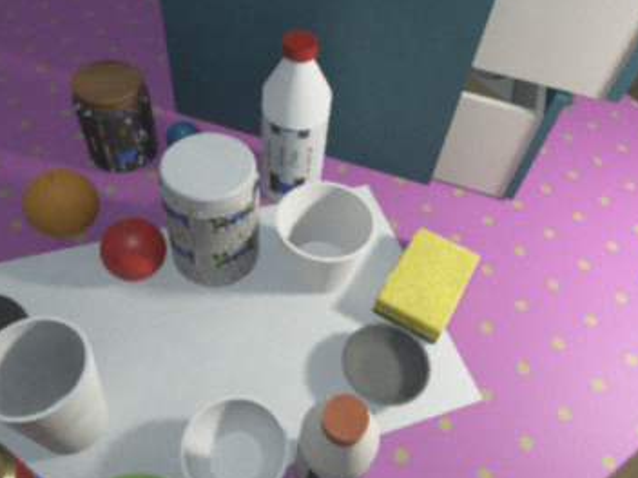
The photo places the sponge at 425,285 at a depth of 526 mm.
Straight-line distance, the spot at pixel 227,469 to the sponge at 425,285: 237 mm.
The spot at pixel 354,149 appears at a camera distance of 635 mm.
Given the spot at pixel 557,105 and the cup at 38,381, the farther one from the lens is the spot at pixel 557,105.
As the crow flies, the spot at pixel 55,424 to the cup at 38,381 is 75 mm.
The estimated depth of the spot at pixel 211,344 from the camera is 499 mm.
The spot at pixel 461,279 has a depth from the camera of 534 mm.
